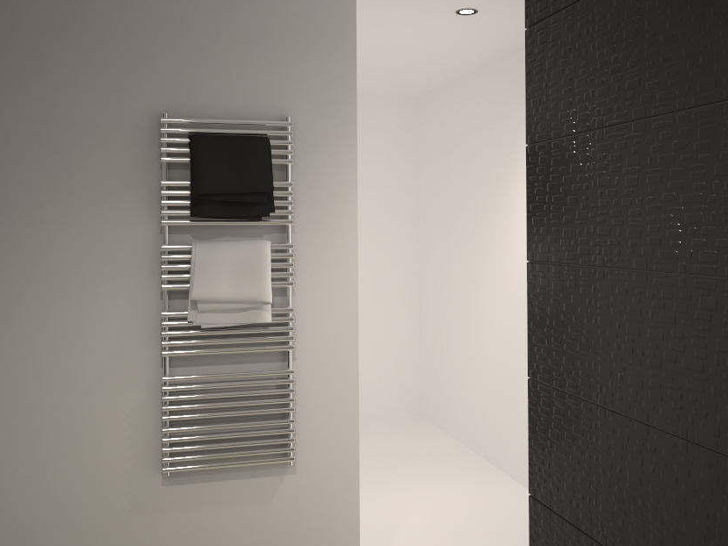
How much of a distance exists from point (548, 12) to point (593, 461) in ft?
3.23

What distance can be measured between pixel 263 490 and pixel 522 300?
6.98 ft

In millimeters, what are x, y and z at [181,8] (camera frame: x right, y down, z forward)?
(-658, -953, 2750)

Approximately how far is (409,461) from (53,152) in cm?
319

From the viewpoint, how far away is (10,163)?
8.64 ft

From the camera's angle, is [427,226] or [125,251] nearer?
[125,251]

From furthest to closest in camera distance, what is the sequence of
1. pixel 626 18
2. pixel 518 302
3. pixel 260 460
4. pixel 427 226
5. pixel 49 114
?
pixel 427 226 > pixel 518 302 > pixel 260 460 > pixel 49 114 > pixel 626 18

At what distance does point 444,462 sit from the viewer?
198 inches

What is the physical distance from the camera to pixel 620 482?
1.54 metres

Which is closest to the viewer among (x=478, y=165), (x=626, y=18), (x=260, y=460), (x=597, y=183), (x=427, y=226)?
(x=626, y=18)

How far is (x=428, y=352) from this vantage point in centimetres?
605

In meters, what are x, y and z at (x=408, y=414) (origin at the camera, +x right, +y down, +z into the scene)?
(0.36, 1.12, 6.27)

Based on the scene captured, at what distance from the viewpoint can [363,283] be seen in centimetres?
610

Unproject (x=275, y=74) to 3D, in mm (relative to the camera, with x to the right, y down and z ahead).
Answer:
(-330, -739, 2852)

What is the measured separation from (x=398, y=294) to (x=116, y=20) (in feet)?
12.5

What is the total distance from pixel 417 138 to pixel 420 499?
9.61 ft

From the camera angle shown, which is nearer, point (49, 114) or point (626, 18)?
point (626, 18)

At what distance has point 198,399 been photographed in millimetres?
2847

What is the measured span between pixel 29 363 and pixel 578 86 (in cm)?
204

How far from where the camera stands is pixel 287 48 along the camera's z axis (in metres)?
2.86

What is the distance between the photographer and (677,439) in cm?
136

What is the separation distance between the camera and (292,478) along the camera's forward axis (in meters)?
2.96

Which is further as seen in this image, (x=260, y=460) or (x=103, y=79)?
(x=260, y=460)
